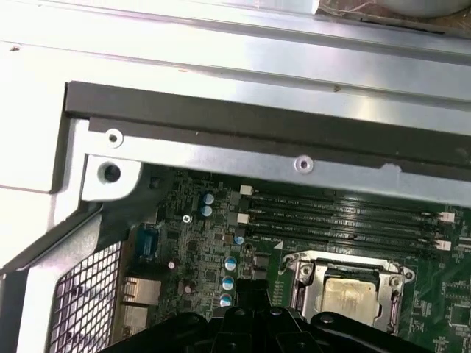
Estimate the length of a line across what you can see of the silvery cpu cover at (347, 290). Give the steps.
Actual size ≈ 8.4 cm
Edges: (292, 282), (401, 298)
Size in pixels = √((401 - 292)² + (298 - 282)²) = 110 px
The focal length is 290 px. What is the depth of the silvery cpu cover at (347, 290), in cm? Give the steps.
Depth = focal length × actual size / size in pixels = 290 × 8.4 / 110 = 22.1 cm
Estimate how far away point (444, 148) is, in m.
0.075
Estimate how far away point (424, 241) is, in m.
0.219
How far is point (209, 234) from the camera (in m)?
0.224
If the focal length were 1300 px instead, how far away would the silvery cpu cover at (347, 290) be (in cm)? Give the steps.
Depth = focal length × actual size / size in pixels = 1300 × 8.4 / 110 = 99.3 cm
